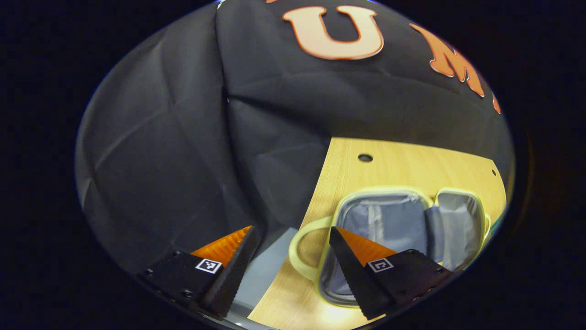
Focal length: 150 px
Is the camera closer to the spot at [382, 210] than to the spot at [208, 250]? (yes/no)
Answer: no
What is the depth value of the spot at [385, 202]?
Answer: roughly 241 mm
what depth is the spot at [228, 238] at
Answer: roughly 113 mm
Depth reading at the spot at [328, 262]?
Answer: roughly 157 mm
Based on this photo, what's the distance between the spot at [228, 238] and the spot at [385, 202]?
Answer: roughly 275 mm
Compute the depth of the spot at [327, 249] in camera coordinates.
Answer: roughly 173 mm
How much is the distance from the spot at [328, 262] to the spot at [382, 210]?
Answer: roughly 153 mm
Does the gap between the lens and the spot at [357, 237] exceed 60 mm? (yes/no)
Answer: yes
